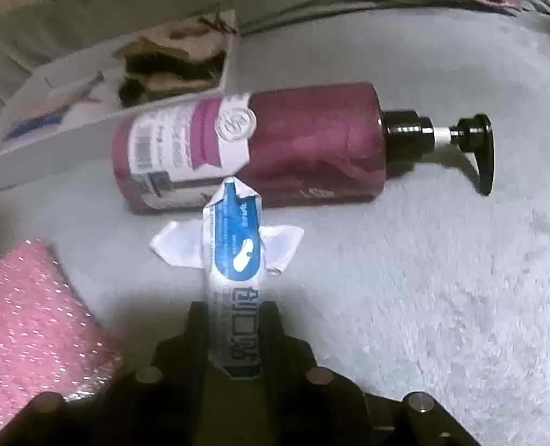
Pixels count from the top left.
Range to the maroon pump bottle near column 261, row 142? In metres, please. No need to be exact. Roughly 0.14 metres.
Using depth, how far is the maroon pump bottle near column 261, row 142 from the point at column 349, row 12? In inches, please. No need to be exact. About 14 inches, straight-line.
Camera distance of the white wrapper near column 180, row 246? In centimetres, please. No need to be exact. It's about 16 centimetres away.
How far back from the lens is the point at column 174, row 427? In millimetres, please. About 59 millimetres from the camera.
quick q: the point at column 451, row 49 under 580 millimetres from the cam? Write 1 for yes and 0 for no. 1
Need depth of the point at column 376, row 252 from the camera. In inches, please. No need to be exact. 6 inches, roughly.
